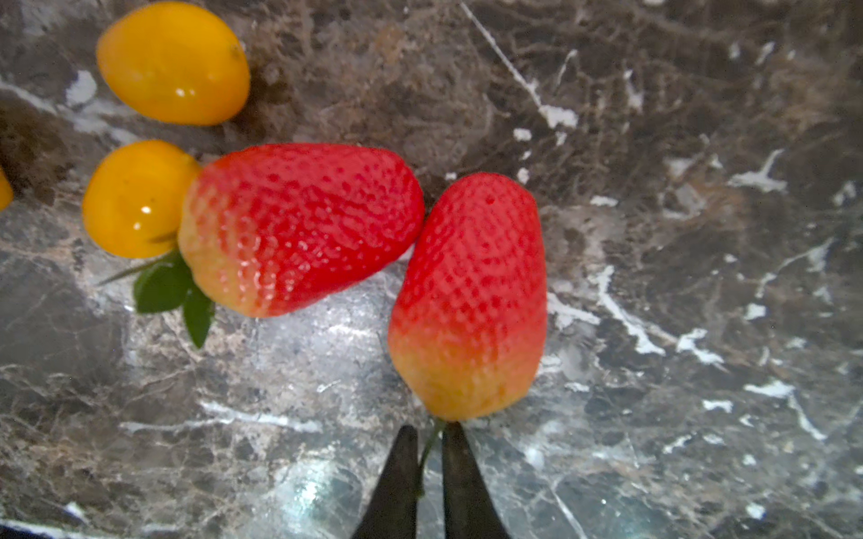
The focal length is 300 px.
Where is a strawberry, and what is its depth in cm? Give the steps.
Location: (469, 311)
Edge pixels: (439, 417), (517, 183)
Apparent size = sqrt((517 - 439)^2 + (417 - 183)^2) = 247 px
Real size ≈ 5.9 cm
Distance = focal length * real size / apparent size = 300 * 5.9 / 247 = 7.2 cm
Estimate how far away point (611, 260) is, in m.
0.091
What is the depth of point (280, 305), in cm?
7.4
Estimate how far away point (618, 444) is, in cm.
10.3
